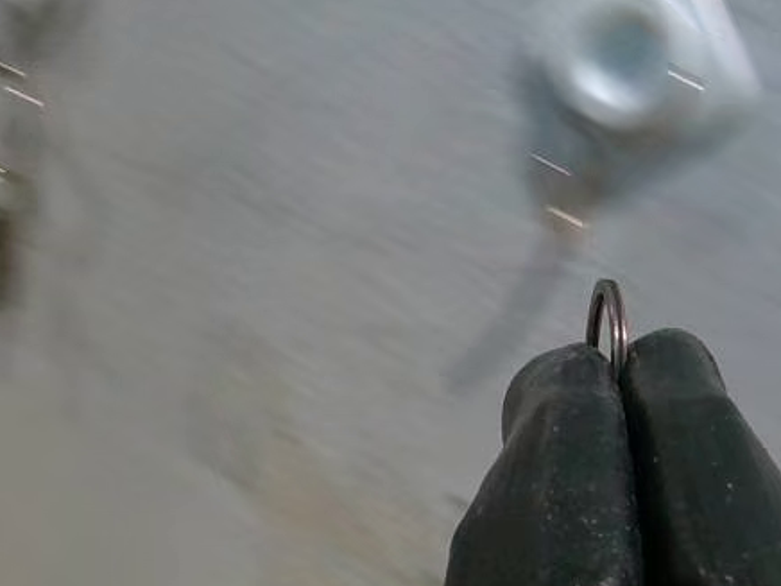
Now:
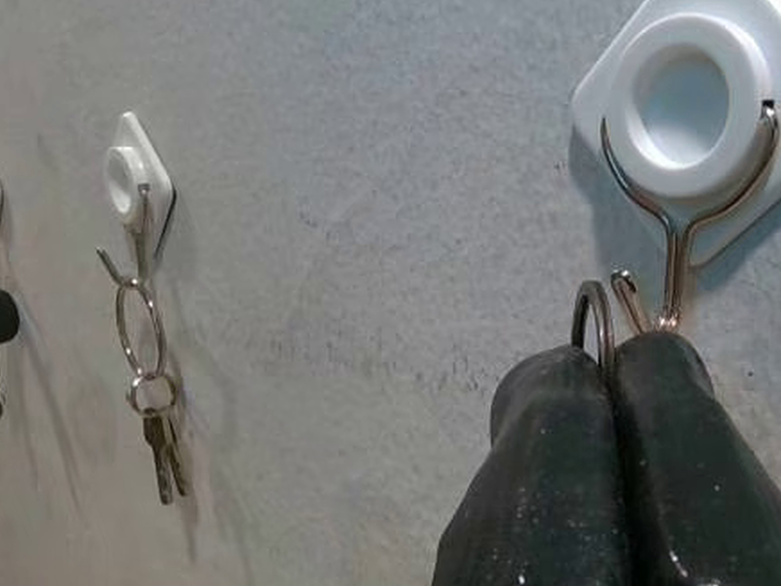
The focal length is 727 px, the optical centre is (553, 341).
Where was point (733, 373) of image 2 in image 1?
[609, 275]
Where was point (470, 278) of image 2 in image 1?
[398, 152]
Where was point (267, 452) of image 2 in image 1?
[130, 276]
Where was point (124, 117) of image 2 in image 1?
out of view
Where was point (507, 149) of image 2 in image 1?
[463, 48]
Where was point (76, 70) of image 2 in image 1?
out of view
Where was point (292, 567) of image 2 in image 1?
[132, 392]
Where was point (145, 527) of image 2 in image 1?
out of view
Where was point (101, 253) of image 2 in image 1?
out of view
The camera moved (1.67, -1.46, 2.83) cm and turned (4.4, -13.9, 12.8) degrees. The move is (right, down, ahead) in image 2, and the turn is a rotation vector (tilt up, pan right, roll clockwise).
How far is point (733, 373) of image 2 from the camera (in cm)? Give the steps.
In image 1: (609, 275)
Lens distortion: small
Corrected for the turn = (609, 275) rotated by (-4.4, 13.9, -12.8) degrees = (781, 298)
Shift in y = 298 - 373 = -75 px
Pixels from centre = 298 - 341 = -43 px
Depth = (focal length · move down - pixels from centre · move ahead) / shift = (727 · (-1.46) - (-43) · 2.83) / (-75) = (-1061.42 - (-121.69)) / (-75) = -939.73 / (-75) = 12.5 cm
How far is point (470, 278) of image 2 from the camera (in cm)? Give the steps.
In image 1: (398, 152)
Lens distortion: small
Corrected for the turn = (398, 152) rotated by (-4.4, 13.9, -12.8) degrees = (546, 233)
Shift in x = 546 - 470 = 76 px
Pixels from centre = 546 - 553 = -7 px
Depth = (focal length · move right - pixels from centre · move ahead) / shift = (727 · 1.67 - (-7) · 2.83) / 76 = (1214.09 - (-19.81)) / 76 = 1233.9 / 76 = 16.2 cm
